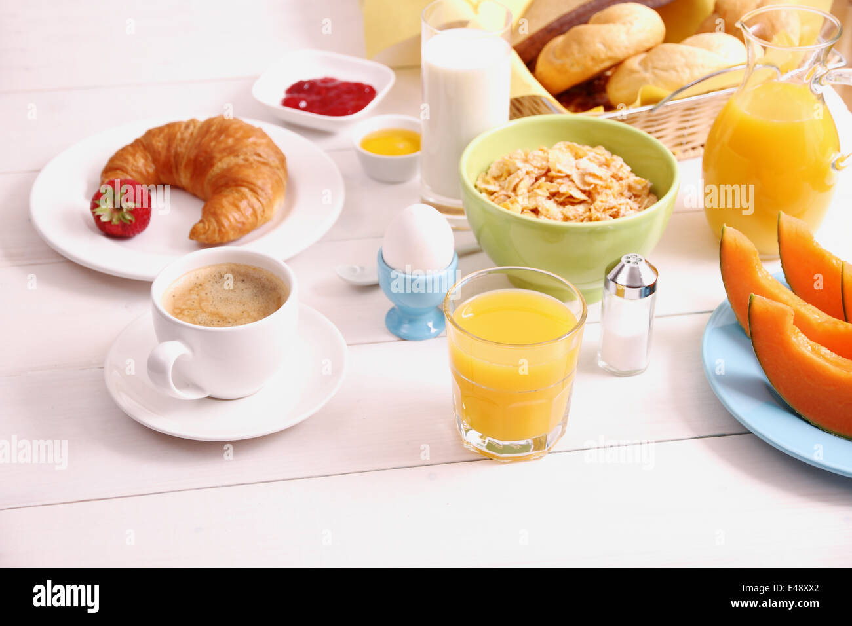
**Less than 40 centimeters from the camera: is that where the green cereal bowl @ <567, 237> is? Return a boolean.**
false

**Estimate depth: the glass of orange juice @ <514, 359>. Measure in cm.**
Roughly 66.6 centimeters.

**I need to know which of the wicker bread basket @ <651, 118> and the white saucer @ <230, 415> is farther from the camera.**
The wicker bread basket, I'd say.

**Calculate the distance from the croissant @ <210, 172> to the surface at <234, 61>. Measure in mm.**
I get 242 millimeters.

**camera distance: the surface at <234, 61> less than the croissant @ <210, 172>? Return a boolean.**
false

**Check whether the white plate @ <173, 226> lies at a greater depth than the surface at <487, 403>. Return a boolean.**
true

